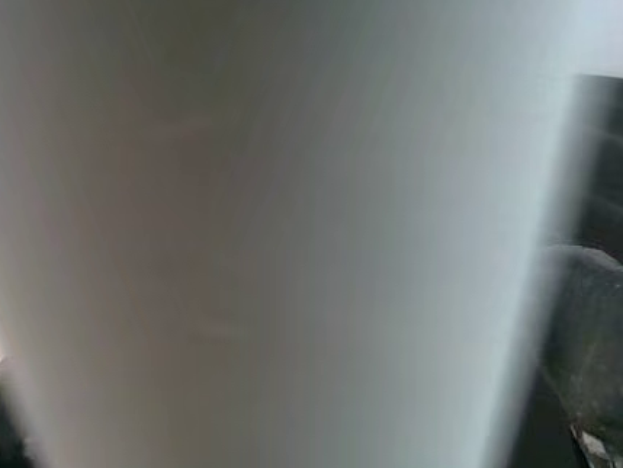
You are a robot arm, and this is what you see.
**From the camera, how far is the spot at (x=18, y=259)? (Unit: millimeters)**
About 76mm

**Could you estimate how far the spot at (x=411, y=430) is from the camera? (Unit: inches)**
About 2.7in

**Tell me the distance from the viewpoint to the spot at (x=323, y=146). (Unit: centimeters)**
About 6.4cm

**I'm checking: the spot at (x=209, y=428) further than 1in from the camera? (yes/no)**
Yes

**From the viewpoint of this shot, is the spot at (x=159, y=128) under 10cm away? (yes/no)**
Yes

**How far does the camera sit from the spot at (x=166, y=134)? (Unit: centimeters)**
About 7.2cm

